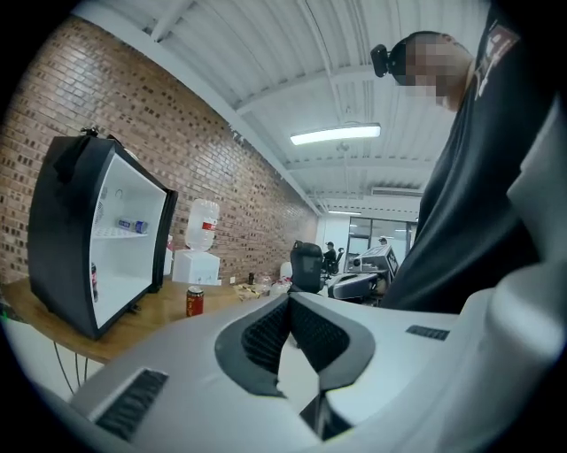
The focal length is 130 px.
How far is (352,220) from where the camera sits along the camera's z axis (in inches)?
183.30

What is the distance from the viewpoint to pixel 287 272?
113.88 inches

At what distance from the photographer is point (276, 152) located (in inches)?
102.34

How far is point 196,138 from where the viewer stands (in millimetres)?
1172

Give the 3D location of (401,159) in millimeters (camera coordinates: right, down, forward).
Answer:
(2197, -1219, 1913)

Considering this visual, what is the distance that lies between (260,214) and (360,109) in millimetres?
2250

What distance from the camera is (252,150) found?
1.985m

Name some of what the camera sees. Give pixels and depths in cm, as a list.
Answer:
- can [196, 301]: 40.9 cm

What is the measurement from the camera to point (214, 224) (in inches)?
44.19

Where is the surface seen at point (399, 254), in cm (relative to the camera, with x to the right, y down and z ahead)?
(414.5, 112.8, 396.9)

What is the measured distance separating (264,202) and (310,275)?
148.5 centimetres

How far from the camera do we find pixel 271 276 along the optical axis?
2811mm

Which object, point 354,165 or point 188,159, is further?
point 354,165

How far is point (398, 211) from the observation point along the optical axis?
13.415 ft

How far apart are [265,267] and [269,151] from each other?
2.282 m

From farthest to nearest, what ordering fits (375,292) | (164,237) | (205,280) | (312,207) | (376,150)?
(312,207) → (376,150) → (205,280) → (164,237) → (375,292)

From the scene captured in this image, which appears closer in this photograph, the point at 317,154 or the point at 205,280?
the point at 205,280

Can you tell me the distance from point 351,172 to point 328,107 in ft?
5.613
